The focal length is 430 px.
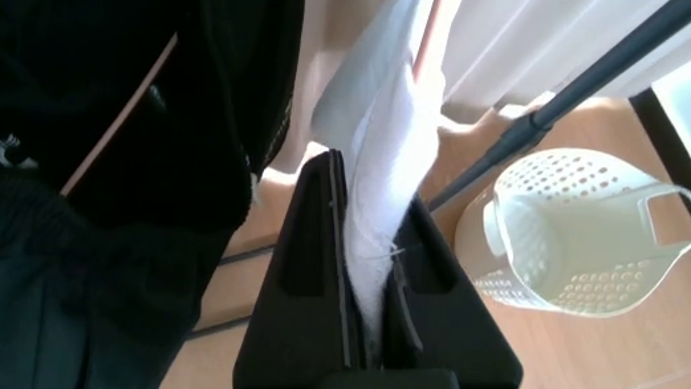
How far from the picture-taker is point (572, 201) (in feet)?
3.817

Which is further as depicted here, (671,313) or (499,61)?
(671,313)

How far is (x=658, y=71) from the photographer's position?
1245 mm

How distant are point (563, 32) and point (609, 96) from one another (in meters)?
0.652

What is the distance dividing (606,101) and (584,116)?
107mm

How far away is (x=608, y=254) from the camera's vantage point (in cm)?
109.4

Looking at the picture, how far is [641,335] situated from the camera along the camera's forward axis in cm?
126.2

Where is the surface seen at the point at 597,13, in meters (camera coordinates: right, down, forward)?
(0.472, -0.339, 0.819)

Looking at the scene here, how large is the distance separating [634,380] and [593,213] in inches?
19.49

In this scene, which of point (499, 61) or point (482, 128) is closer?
point (499, 61)

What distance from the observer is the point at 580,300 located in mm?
1083

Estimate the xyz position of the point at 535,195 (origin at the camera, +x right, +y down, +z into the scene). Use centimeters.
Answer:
(51.5, 0.3, 119.8)

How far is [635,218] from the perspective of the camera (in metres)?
1.049

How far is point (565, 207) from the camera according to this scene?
118.3 cm

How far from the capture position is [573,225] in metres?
1.177

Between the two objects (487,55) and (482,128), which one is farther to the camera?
(482,128)

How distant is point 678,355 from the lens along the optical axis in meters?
1.254

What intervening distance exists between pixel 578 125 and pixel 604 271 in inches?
19.54

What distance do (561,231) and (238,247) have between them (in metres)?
0.885

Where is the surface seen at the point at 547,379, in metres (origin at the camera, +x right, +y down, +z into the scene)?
(0.543, 0.499, 1.195)

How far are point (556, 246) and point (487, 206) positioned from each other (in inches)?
13.52
